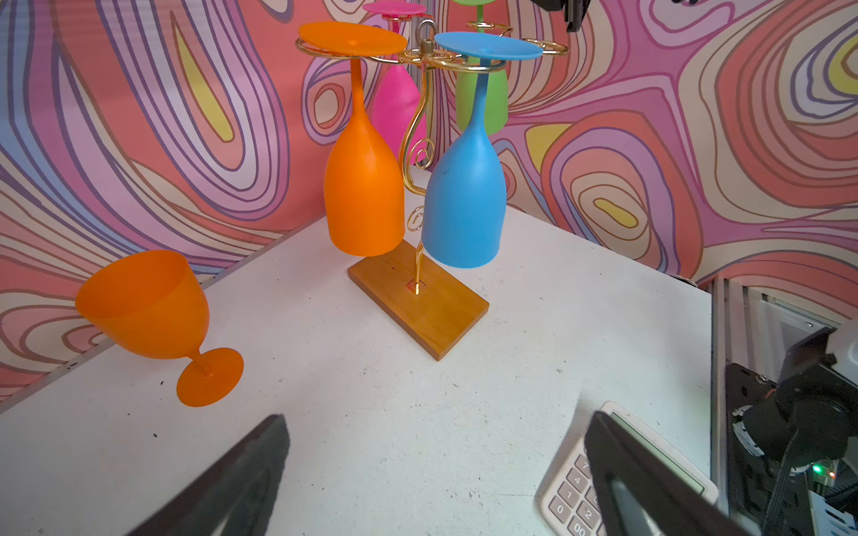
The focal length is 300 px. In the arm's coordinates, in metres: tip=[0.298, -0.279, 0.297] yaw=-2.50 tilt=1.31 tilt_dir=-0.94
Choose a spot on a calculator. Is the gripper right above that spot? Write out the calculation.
Calculator: at (584, 492)
Spot straight below the gripper: below the picture
Offset right in the picture ≈ 0.178 m
Offset up in the picture ≈ 0.048 m
Picture right, in the arm's axes = (cos(yaw), sin(yaw)) = (cos(-2.50), sin(-2.50)) = (-0.801, -0.598)
Picture up, in the arm's axes = (-sin(yaw), cos(yaw)) = (0.598, -0.801)
Move = offset right * picture right + offset up * picture up = 0.178 * (-0.801, -0.598) + 0.048 * (0.598, -0.801) = (-0.114, -0.145) m
Goal = tip + move = (0.298, -0.279) + (-0.114, -0.145) = (0.184, -0.424) m
Length of the move = sqrt((-0.114)^2 + (-0.145)^2) = 0.184 m
Lined up (within 0.02 m)? 0.184 >= 0.02, so no
